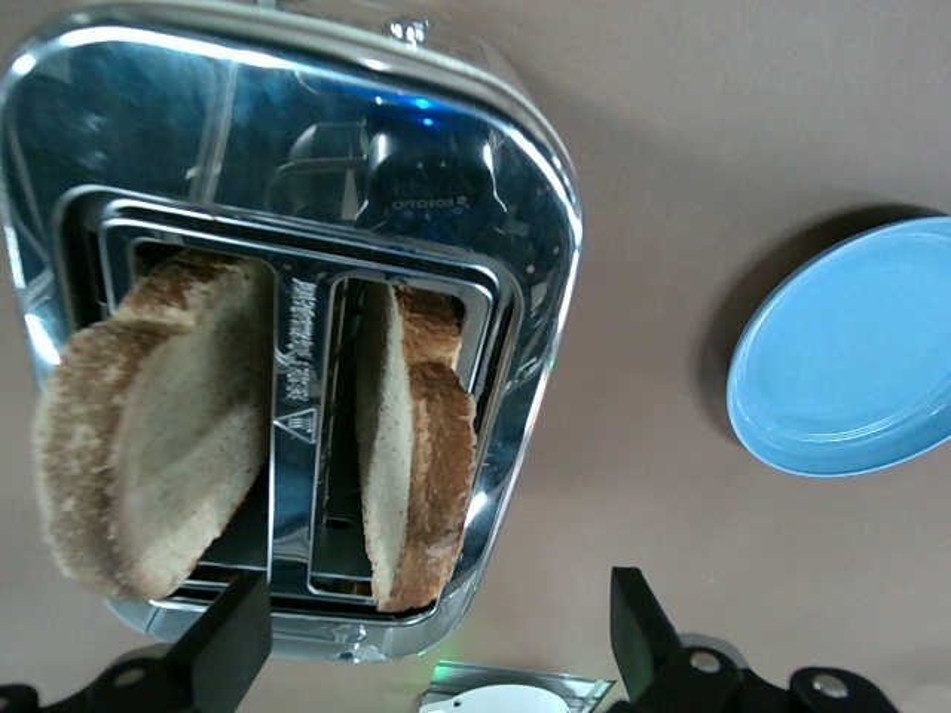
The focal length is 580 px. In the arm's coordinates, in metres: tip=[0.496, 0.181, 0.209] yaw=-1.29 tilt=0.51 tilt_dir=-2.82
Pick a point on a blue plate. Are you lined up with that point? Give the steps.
Blue plate: at (855, 349)
Where the gripper would land: (444, 580)
Offset right in the image ≈ 0.268 m
Offset up in the image ≈ -0.069 m (measured in the arm's xy plane; from this camera angle, the point appears above the landing spot)
Image right, in the arm's axes = (cos(yaw), sin(yaw)) = (cos(-1.29), sin(-1.29)) = (0.277, -0.961)
Image up, in the arm's axes = (-sin(yaw), cos(yaw)) = (0.961, 0.277)
Move = offset right * image right + offset up * image up = 0.268 * (0.277, -0.961) + (-0.069) * (0.961, 0.277) = (0.008, -0.277) m
Goal = tip + move = (0.496, 0.181) + (0.008, -0.277) = (0.504, -0.096) m
Distance to move = sqrt(0.008^2 + (-0.277)^2) = 0.277 m
Lined up (within 0.02 m)? 0.277 >= 0.02, so no
